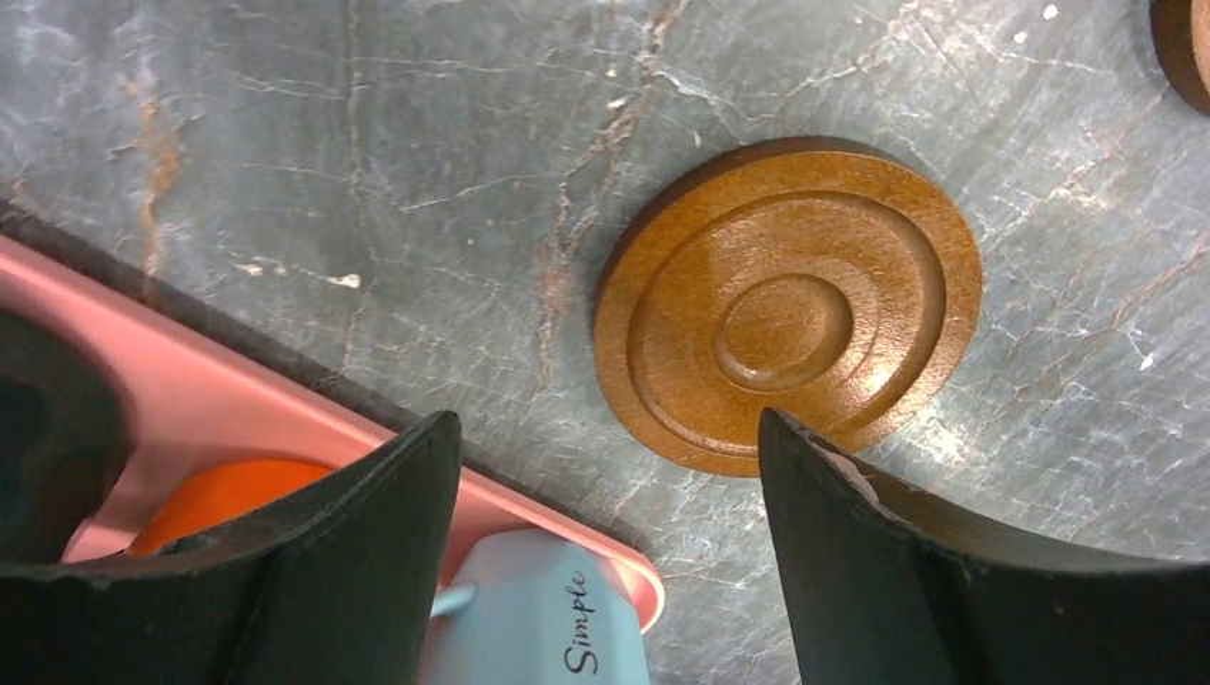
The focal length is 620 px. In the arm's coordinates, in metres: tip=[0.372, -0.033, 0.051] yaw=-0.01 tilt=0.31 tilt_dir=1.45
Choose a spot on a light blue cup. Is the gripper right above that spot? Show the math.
Light blue cup: pixel (540, 624)
Where the gripper would land: (603, 352)
Error right in the image ≈ -0.021 m
Error up in the image ≈ -0.070 m
Image right, in the arm's axes = (cos(yaw), sin(yaw)) = (cos(-0.01), sin(-0.01)) = (1.000, -0.010)
Image up, in the arm's axes = (-sin(yaw), cos(yaw)) = (0.010, 1.000)
Move = error right · image right + error up · image up = -0.021 · (1.000, -0.010) + (-0.070) · (0.010, 1.000) = (-0.022, -0.070) m
Target = tip + move = (0.372, -0.033) + (-0.022, -0.070) = (0.350, -0.103) m
Distance to move = √((-0.022)² + (-0.070)²) = 0.073 m
Lined up (within 0.02 m)? 0.073 ≥ 0.02, so no
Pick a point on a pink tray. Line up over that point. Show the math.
Pink tray: pixel (220, 410)
Where the gripper would land: (603, 352)
Error right in the image ≈ -0.116 m
Error up in the image ≈ -0.020 m
Image right, in the arm's axes = (cos(yaw), sin(yaw)) = (cos(-0.01), sin(-0.01)) = (1.000, -0.010)
Image up, in the arm's axes = (-sin(yaw), cos(yaw)) = (0.010, 1.000)
Move = error right · image right + error up · image up = -0.116 · (1.000, -0.010) + (-0.020) · (0.010, 1.000) = (-0.116, -0.019) m
Target = tip + move = (0.372, -0.033) + (-0.116, -0.019) = (0.256, -0.052) m
Distance to move = √((-0.116)² + (-0.019)²) = 0.118 m
Lined up before the move (within 0.02 m)? 0.118 ≥ 0.02, so no
